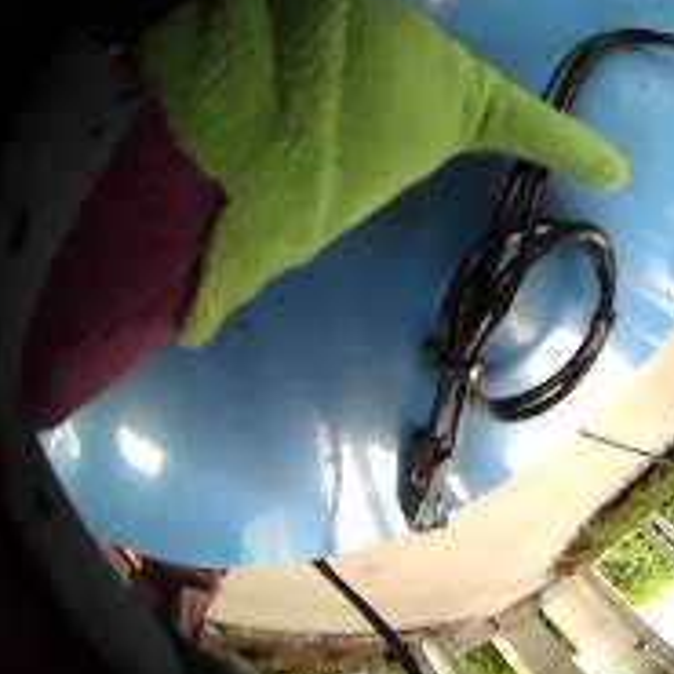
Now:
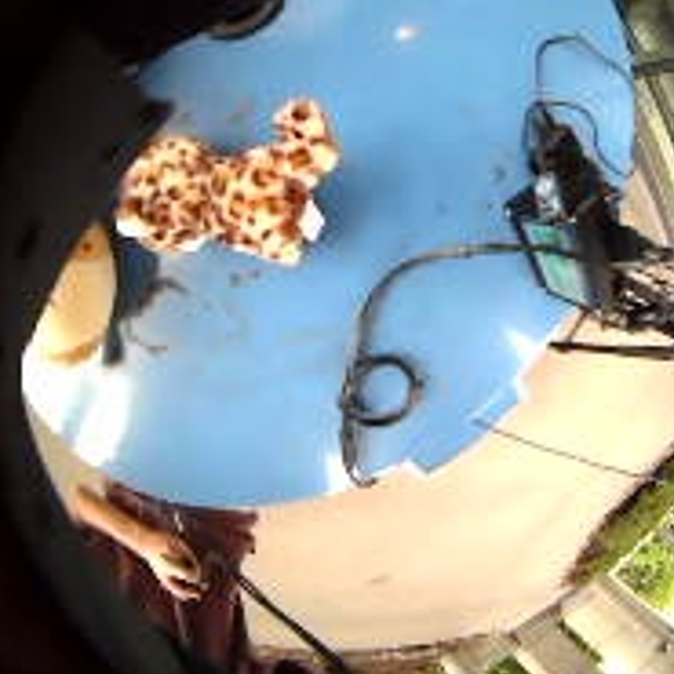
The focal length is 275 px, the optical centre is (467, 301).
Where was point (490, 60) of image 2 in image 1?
out of view
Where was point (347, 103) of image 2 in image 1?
out of view
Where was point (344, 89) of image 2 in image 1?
out of view
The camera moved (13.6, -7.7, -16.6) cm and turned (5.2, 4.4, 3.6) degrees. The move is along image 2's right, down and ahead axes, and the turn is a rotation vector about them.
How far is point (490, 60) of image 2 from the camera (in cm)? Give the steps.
Match in image 1: out of view, so can't triangulate
Depth by eye ≈ 23.5 cm
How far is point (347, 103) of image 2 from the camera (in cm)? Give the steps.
Match in image 1: out of view, so can't triangulate
Depth by eye ≈ 18.7 cm
